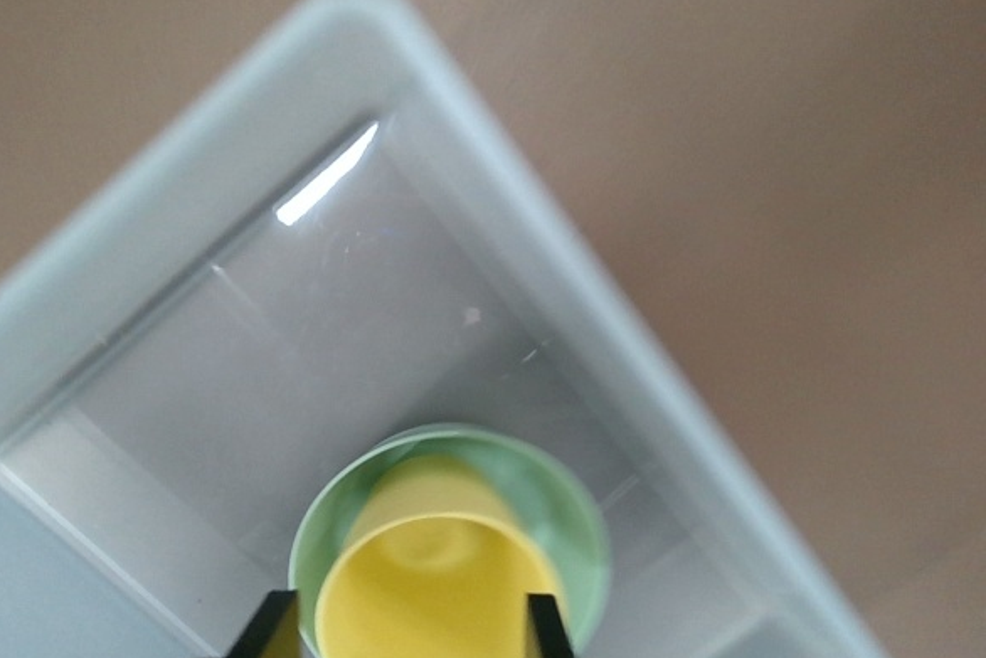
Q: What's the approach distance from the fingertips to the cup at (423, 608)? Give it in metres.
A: 0.090 m
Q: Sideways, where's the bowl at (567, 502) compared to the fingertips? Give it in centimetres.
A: right by 5.9 cm
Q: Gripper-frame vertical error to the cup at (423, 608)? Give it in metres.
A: down by 0.037 m
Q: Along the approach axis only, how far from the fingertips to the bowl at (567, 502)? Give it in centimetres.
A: 11.5 cm
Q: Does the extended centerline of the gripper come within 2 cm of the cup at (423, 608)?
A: no
